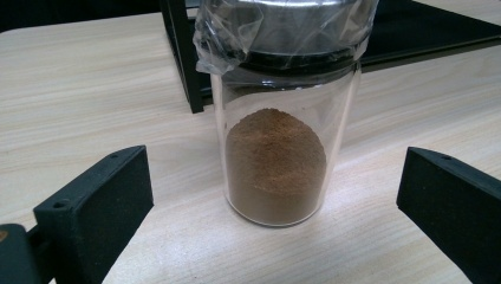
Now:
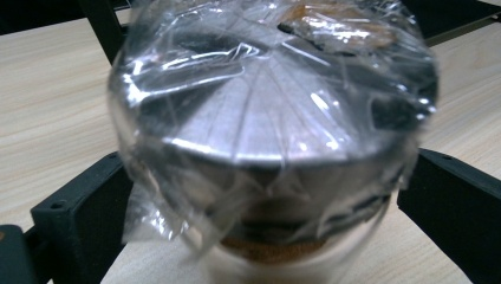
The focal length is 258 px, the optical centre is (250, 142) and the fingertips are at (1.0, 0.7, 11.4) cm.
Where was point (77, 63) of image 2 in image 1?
[134, 45]
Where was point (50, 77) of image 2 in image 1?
[111, 53]
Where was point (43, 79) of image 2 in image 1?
[105, 54]
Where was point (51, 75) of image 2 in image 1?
[112, 52]
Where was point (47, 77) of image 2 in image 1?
[109, 53]
